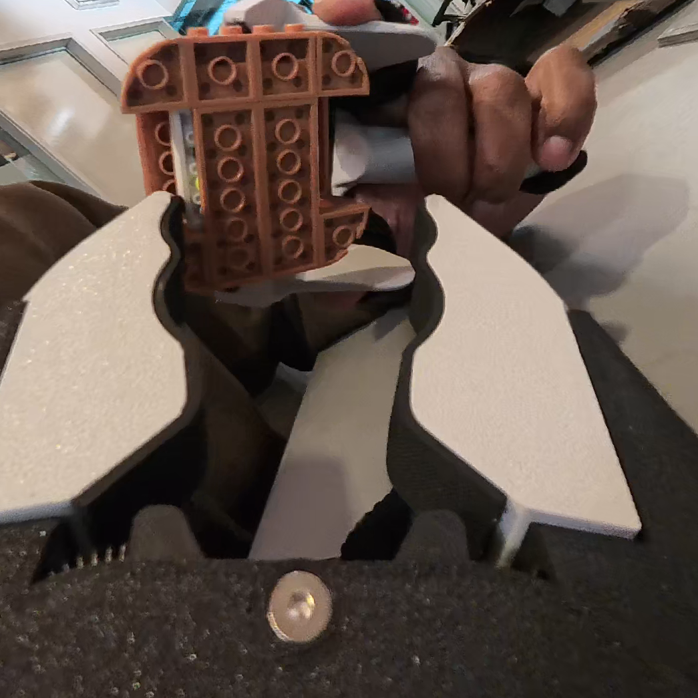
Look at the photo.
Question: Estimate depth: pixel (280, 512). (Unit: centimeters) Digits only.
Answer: 32.1

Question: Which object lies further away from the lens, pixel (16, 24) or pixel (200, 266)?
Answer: pixel (16, 24)

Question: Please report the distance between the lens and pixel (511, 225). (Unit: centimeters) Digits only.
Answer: 24.7

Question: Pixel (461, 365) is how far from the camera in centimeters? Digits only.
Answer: 8.5

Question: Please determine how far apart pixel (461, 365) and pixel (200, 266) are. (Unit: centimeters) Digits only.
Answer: 7.8

